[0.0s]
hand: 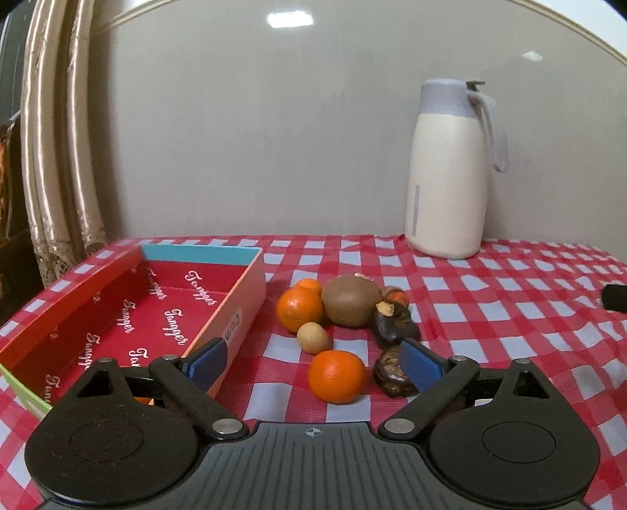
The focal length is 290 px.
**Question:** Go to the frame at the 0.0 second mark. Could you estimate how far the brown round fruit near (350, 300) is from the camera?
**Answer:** ~10.0 inches

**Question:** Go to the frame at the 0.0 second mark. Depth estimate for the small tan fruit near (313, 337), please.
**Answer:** ~8.9 inches

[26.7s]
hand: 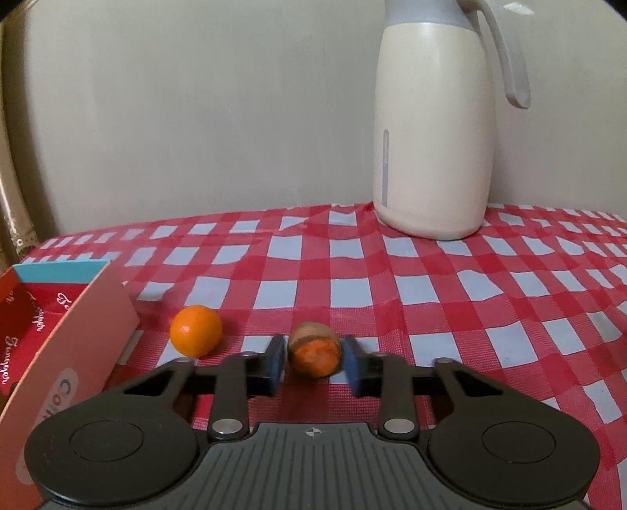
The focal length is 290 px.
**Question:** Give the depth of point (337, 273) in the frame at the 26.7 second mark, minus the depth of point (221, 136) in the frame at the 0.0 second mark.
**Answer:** -10.0 inches

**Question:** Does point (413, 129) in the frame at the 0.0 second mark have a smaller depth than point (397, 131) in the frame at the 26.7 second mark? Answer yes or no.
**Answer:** no

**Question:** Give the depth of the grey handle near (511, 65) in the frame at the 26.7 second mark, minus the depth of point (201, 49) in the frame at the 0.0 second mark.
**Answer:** -10.8 inches

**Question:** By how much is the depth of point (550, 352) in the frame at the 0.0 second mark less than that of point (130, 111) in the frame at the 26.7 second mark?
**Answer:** 4.8 inches

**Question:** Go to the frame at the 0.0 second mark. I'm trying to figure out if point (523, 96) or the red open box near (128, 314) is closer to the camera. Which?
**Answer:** the red open box near (128, 314)

